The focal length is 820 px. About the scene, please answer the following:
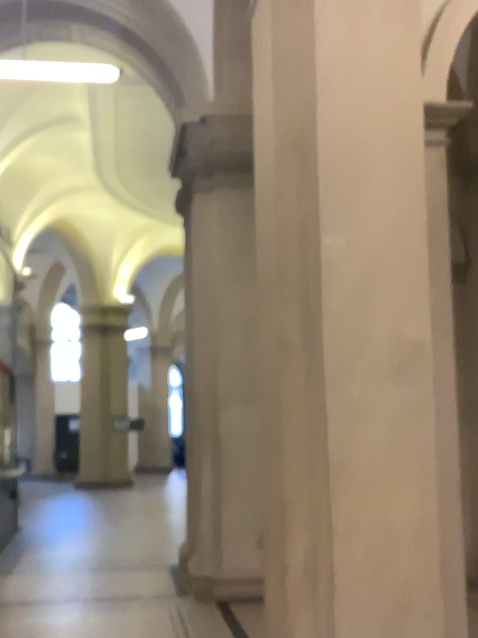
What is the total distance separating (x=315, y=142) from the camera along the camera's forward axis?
4020 millimetres

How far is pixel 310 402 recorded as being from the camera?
13.0ft

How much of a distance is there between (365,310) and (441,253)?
0.57 m

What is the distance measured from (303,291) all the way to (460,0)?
1781mm

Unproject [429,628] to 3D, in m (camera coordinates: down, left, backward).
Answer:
(1.47, -0.91, -3.94)

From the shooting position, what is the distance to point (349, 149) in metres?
4.04

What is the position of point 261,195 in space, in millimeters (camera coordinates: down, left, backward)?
(-672, -122, -4502)

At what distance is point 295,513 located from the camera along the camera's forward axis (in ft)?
13.3

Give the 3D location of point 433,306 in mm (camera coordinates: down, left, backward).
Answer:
(-60, -966, -4125)

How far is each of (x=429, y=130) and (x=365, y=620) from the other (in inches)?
94.2

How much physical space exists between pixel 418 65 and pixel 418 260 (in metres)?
1.02

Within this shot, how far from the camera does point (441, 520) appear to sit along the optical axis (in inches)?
160

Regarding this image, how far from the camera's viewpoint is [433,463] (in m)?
4.05

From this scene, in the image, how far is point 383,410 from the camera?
3929mm

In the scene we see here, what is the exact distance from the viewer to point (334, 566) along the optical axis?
3.81m

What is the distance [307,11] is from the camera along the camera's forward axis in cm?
411
